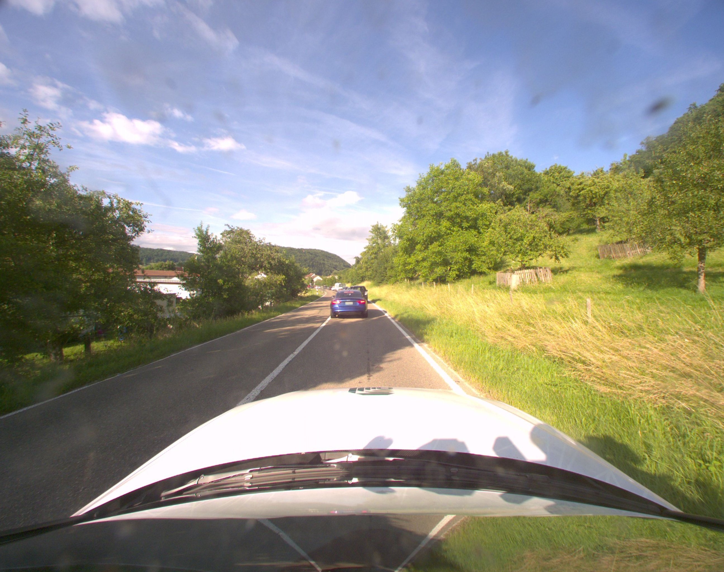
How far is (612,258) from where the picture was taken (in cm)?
1841

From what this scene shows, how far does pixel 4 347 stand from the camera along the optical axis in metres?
5.44

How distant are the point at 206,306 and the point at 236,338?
20.2 ft

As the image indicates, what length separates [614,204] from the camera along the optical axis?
1765 cm

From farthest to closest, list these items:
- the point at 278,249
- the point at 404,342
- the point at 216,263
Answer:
the point at 278,249 → the point at 216,263 → the point at 404,342

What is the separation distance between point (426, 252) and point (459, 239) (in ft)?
11.0

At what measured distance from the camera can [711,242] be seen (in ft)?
26.2

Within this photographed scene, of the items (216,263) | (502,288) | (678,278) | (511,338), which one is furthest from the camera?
(502,288)

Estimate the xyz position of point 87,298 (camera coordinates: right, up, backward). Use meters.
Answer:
(-6.75, -0.33, -6.54)

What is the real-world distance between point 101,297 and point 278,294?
18.8 metres

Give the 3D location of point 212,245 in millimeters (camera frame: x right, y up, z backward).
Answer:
(-8080, 2026, -14172)

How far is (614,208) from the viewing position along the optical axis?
18350mm

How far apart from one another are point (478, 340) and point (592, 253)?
2157 centimetres

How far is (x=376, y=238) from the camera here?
6080 cm

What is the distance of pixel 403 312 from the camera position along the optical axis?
1384cm

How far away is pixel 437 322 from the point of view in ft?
31.4

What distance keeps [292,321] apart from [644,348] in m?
11.2

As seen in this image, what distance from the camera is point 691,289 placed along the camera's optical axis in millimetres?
9140

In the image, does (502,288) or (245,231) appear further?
(245,231)

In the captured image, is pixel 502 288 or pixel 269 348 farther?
pixel 502 288

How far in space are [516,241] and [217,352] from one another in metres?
16.8

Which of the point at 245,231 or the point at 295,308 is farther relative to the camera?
the point at 245,231

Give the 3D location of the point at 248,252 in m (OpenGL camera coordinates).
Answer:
(-9.97, 2.65, -22.84)
